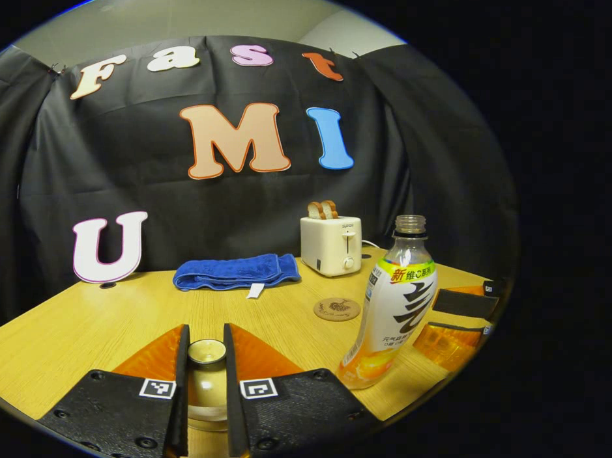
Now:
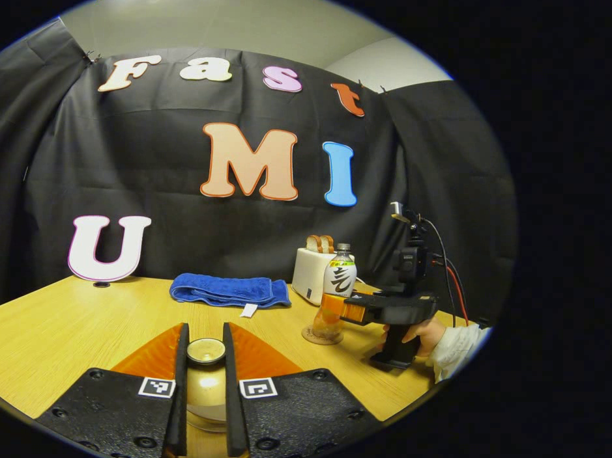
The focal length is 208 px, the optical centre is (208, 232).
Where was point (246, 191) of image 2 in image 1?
[236, 168]
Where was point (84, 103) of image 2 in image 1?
[60, 113]
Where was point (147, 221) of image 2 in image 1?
[143, 215]
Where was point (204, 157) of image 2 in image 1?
[187, 142]
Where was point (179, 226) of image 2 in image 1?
[176, 215]
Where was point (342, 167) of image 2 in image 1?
[331, 130]
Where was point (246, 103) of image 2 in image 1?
[219, 82]
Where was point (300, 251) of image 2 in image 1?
[303, 220]
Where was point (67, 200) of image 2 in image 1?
[62, 208]
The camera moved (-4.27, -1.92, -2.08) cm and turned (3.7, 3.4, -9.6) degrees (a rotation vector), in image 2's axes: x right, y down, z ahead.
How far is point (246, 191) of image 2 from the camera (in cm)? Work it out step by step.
Same point in image 1: (236, 168)
Lens distortion: too large to triangulate
Depth by eye ~ 69.2 cm
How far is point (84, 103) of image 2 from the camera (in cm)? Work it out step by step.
Same point in image 1: (60, 113)
Lens distortion: too large to triangulate
Depth by eye ~ 66.4 cm
